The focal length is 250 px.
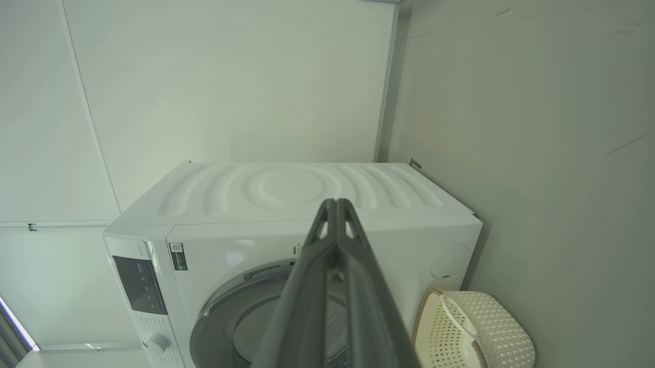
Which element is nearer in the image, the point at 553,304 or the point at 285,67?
the point at 553,304

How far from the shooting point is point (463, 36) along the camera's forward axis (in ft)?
2.219

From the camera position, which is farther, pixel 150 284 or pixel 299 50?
pixel 299 50

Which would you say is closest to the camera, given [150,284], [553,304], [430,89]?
[553,304]

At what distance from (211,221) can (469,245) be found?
600 mm

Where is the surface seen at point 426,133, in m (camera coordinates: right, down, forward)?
(0.335, -0.240, 0.849)

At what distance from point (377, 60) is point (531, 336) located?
3.241ft

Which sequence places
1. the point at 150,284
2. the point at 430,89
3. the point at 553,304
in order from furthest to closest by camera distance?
1. the point at 430,89
2. the point at 150,284
3. the point at 553,304

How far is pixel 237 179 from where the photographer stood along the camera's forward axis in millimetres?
757

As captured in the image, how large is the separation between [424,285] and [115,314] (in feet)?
4.963

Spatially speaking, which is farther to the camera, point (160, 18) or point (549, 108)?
point (160, 18)

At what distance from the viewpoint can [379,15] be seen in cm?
92.4

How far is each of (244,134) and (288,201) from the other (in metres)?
0.527

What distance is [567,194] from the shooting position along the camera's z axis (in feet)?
1.340

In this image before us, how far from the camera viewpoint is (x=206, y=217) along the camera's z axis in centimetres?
59.0

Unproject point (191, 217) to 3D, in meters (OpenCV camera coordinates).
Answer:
(-0.315, 0.030, 0.587)

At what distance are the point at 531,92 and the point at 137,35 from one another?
1.179 metres

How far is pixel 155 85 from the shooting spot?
91.6cm

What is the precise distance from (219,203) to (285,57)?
2.079 ft

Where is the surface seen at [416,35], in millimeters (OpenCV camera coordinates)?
(335, -634, 930)

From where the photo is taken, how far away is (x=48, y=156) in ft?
3.102

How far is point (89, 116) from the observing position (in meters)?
0.919

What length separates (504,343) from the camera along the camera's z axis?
44.3 cm
